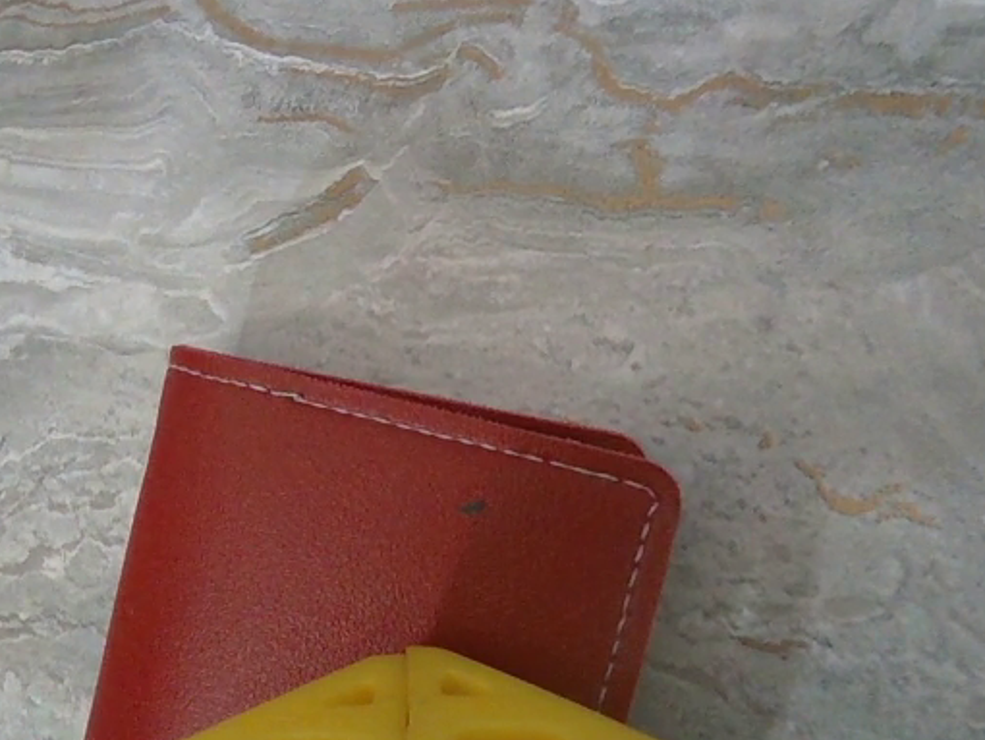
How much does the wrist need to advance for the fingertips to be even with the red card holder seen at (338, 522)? 1.6 centimetres
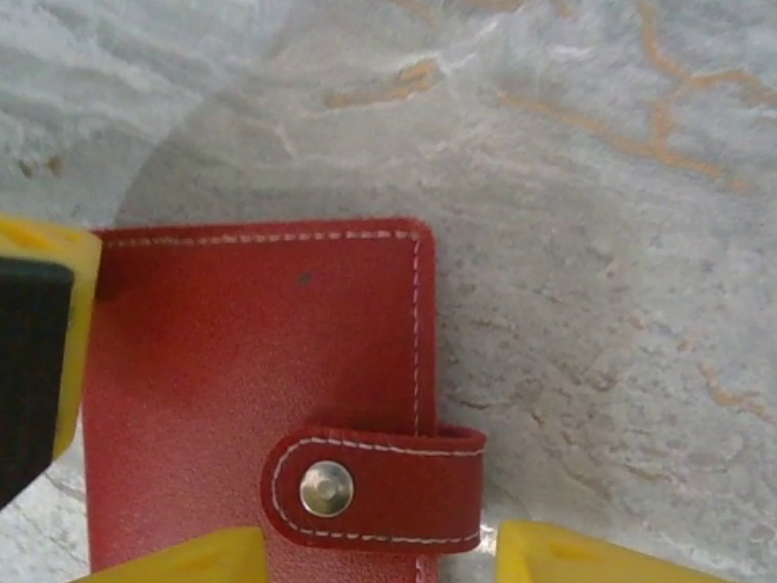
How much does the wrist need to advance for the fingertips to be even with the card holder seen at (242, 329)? 4.0 centimetres
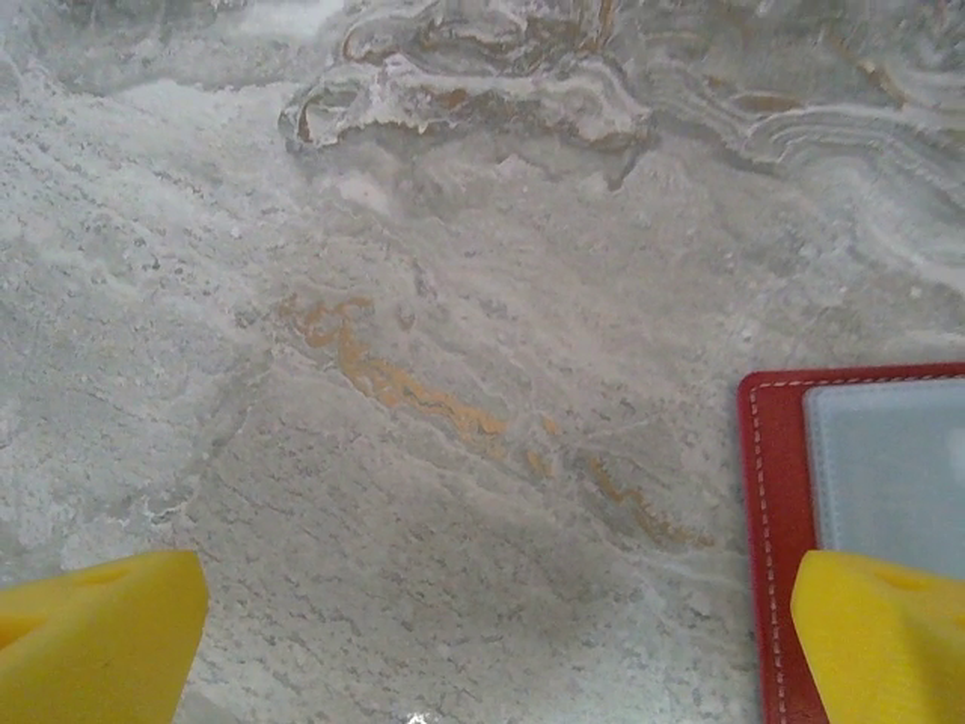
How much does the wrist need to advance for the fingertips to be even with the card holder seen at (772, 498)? 3.5 centimetres
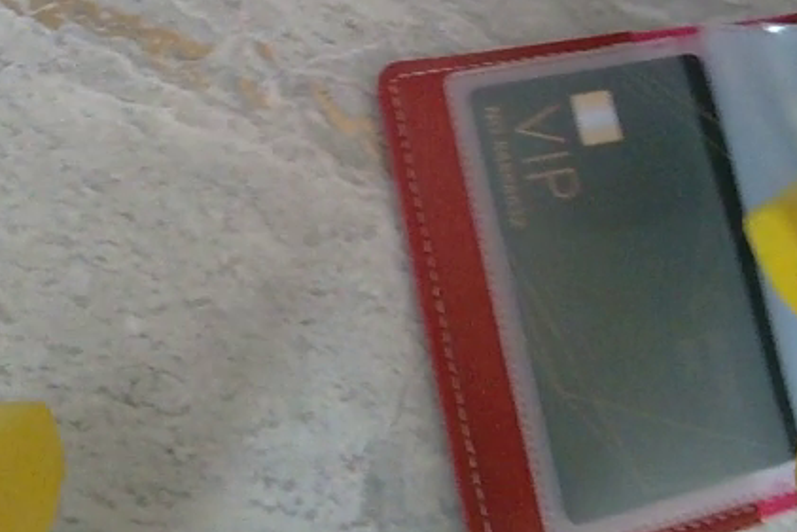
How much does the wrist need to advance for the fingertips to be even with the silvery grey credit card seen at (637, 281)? 6.2 centimetres
